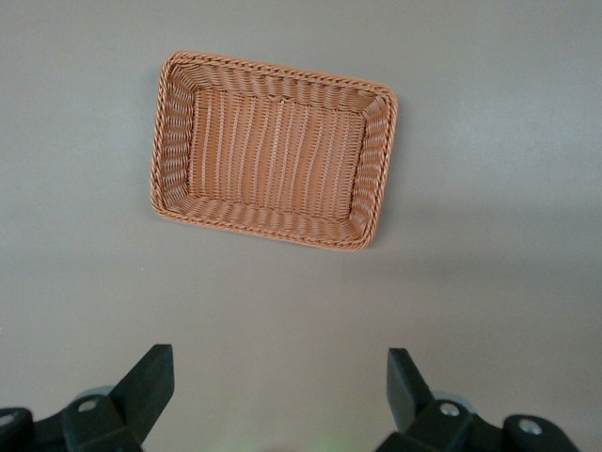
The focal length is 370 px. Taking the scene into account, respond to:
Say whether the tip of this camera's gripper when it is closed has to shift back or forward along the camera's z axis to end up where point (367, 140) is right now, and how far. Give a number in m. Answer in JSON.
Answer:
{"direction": "forward", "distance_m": 0.406}

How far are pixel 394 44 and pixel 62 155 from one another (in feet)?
1.867

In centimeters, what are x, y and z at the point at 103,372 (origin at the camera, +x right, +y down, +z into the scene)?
(-37.2, 26.4, 67.2)

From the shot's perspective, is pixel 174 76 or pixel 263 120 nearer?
pixel 174 76

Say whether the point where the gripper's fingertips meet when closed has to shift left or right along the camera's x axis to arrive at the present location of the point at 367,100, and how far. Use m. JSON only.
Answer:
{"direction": "right", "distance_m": 0.104}

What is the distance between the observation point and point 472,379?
0.651m

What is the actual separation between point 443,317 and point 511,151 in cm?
29.8

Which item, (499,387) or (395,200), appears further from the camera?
(499,387)

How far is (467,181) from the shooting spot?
59.1cm

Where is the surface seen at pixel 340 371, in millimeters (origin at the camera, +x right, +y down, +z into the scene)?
(67, 255, 656)

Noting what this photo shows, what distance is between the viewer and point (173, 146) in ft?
1.837

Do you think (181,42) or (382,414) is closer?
(181,42)

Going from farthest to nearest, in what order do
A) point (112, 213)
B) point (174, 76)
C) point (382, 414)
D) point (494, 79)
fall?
point (382, 414)
point (112, 213)
point (494, 79)
point (174, 76)

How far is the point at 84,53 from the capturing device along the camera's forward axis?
1.887 ft

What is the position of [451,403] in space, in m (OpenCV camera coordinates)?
(0.044, 0.052, 0.108)

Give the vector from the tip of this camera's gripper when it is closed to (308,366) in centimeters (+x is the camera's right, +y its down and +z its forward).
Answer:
(1.9, 18.4, 49.3)

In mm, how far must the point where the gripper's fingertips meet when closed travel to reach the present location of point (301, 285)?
468

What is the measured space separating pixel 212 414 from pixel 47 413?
318mm

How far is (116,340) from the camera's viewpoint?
66.0 centimetres

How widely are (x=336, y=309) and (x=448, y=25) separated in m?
0.486

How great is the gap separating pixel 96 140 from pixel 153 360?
58.1 cm

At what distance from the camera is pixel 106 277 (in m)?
0.639

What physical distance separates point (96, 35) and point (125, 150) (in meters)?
0.181

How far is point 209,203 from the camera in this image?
59.3cm

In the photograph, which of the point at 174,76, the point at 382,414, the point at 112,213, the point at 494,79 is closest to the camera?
the point at 174,76

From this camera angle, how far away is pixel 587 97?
1.847 ft

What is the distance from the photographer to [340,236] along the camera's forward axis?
56.9 cm
